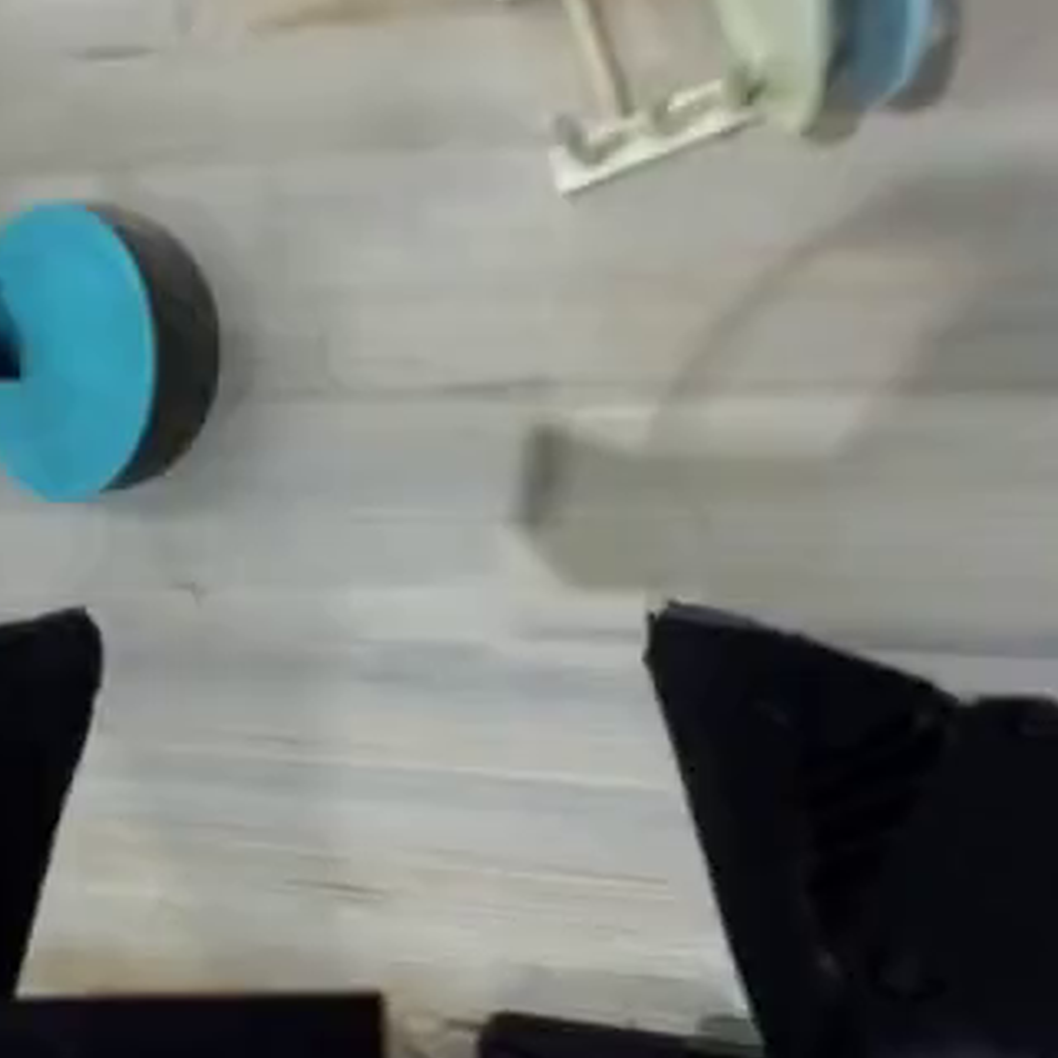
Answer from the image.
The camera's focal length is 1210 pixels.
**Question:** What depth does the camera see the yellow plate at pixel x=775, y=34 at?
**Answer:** roughly 13.3 inches

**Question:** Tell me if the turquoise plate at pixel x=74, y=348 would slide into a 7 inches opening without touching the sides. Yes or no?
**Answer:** yes

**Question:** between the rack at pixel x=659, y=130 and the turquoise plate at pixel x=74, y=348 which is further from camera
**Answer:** the turquoise plate

